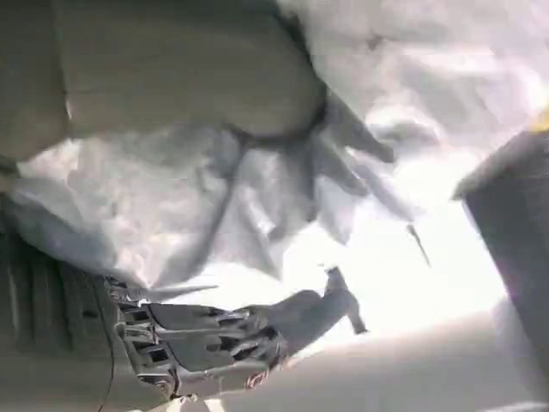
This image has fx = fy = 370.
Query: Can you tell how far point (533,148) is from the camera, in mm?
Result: 267 millimetres.
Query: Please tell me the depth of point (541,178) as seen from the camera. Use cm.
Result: 26.9 centimetres.
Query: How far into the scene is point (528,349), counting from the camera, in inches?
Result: 11.6 inches.
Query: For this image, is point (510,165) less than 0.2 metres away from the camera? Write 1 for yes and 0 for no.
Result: 0
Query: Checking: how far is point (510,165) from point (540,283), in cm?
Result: 9.0 centimetres.
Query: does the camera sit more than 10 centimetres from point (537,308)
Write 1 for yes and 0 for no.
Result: 1
